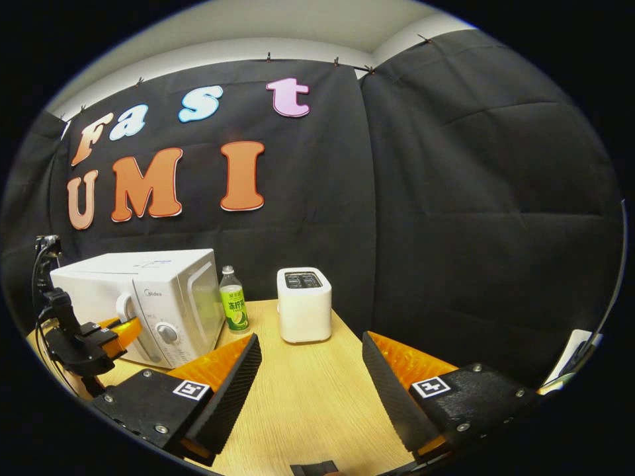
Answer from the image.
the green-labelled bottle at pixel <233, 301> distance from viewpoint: 489 millimeters
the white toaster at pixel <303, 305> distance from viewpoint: 442 millimeters
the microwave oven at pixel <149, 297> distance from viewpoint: 257 millimeters
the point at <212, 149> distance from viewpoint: 693 millimeters
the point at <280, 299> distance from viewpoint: 453 millimeters
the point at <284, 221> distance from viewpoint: 801 millimeters
